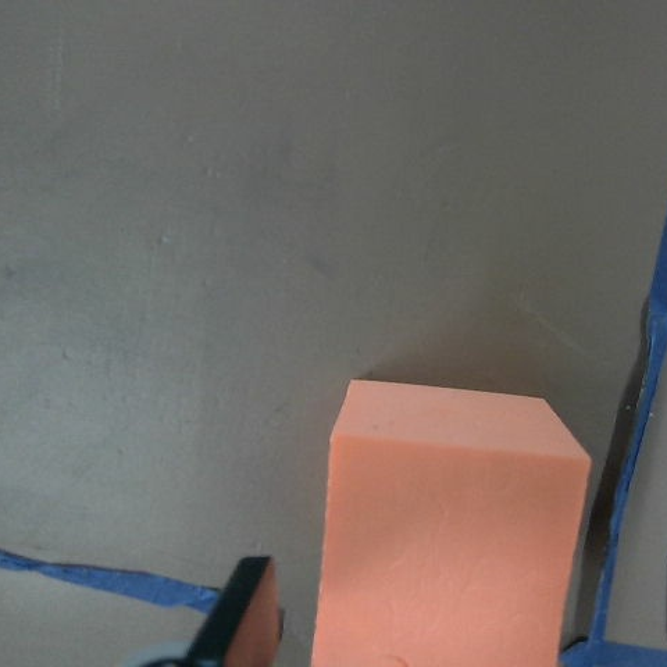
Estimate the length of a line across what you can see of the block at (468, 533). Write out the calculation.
Real span ≈ 5.9 cm
Edges: (325, 522), (577, 543)
Span in pixels = √((577 - 325)² + (543 - 522)²) = 253 px
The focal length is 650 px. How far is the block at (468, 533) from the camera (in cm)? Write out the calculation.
Depth = focal length · real span / span in pixels = 650 · 5.9 / 253 = 15.2 cm
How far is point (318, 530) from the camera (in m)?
0.21
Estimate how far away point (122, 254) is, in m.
0.20
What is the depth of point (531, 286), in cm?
19.9
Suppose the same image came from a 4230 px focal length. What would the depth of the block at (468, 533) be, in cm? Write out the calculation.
Depth = focal length · real span / span in pixels = 4230 · 5.9 / 253 = 98.6 cm
